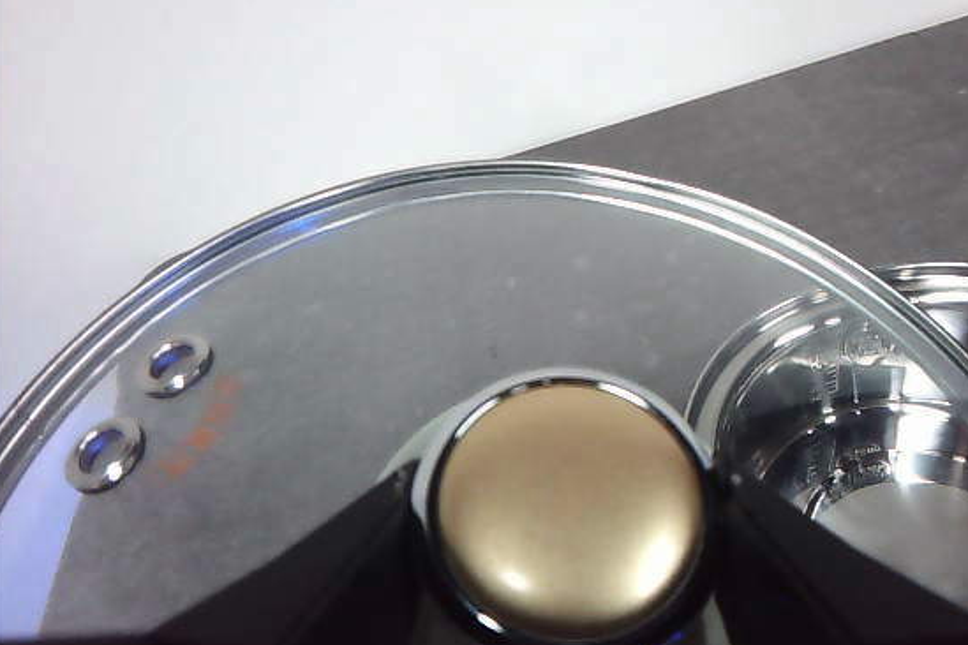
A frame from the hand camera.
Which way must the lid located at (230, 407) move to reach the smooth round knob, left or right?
right

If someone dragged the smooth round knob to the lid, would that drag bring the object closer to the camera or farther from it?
farther

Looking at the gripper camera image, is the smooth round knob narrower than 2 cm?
no

